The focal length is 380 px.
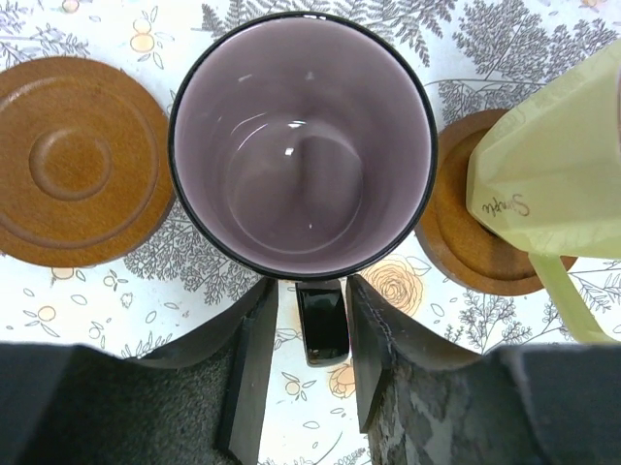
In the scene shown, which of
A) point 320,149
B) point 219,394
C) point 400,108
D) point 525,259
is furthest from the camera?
point 525,259

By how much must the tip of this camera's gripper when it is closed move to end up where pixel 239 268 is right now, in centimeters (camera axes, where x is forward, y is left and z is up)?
(6.1, 4.1, 0.1)

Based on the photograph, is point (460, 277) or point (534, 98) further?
point (460, 277)

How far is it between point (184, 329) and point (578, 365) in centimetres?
20.0

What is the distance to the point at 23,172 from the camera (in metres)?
0.192

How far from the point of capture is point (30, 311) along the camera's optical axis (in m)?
0.197

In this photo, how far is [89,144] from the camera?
0.649 feet

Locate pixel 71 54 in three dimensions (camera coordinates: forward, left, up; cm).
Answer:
(20.5, 13.3, 10.0)

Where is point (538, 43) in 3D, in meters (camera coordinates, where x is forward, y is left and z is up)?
(0.236, -0.141, 0.122)

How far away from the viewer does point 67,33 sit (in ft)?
0.675

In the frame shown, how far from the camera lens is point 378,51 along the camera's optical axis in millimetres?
103

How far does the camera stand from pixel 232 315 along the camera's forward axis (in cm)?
10.0

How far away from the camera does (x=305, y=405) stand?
21.0 cm

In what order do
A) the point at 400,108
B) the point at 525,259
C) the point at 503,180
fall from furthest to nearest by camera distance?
the point at 525,259 > the point at 503,180 > the point at 400,108

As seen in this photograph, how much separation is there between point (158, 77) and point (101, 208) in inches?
3.14

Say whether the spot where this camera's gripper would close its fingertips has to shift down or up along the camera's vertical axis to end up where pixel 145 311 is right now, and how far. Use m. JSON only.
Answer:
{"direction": "down", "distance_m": 0.022}

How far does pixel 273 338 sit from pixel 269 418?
10.1 cm

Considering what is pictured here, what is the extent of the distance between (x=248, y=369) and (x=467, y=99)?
0.699ft

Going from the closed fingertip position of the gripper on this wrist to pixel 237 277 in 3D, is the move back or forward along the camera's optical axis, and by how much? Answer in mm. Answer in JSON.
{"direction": "forward", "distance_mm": 60}

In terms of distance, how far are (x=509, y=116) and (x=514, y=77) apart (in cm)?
8.2

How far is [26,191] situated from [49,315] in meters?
0.065

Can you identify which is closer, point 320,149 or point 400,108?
point 400,108

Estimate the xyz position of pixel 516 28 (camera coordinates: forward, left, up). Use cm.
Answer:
(23.5, -12.7, 13.1)

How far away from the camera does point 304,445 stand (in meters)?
0.209

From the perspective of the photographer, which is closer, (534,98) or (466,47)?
(534,98)

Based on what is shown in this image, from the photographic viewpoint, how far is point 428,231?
0.213 m

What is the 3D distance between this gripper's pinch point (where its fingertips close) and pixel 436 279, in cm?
10.3
